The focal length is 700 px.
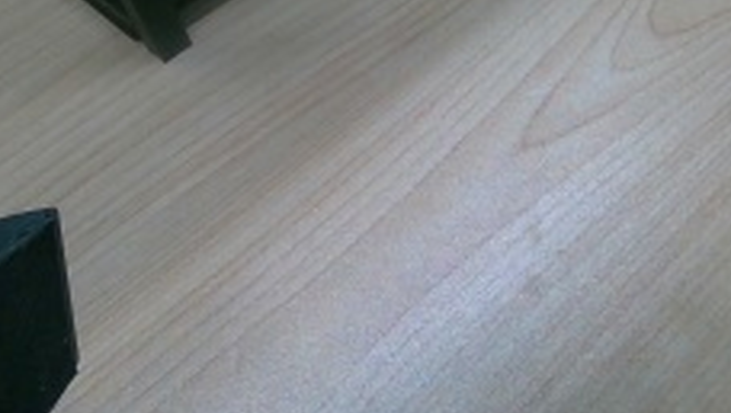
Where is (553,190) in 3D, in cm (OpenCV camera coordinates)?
(3.5, -0.3, 13.1)

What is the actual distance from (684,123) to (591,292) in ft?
0.142

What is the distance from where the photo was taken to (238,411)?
0.371 ft

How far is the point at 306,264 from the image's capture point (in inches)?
5.11

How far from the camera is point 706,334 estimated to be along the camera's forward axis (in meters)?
0.109

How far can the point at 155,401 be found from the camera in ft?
0.382

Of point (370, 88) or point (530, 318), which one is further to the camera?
point (370, 88)

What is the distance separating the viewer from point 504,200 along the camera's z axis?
5.17 inches

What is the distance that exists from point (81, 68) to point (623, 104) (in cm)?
13.5

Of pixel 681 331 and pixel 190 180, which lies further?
pixel 190 180

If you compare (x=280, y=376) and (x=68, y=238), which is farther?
(x=68, y=238)

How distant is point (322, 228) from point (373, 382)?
0.111ft

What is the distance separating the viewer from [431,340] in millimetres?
115

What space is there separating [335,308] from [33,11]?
150 mm

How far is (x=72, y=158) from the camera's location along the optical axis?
0.525ft

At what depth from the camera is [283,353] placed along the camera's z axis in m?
0.118

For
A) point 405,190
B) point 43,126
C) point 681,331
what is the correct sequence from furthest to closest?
point 43,126 > point 405,190 > point 681,331

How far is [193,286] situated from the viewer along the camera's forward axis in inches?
5.15

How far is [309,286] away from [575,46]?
80 mm

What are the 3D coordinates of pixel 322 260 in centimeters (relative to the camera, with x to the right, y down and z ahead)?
(-0.8, 1.0, 12.9)

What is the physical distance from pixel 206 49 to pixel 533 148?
0.089 metres

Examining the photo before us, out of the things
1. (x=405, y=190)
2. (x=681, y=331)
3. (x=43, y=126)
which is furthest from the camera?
(x=43, y=126)

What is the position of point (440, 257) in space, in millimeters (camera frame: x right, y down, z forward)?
(13, 9, 126)
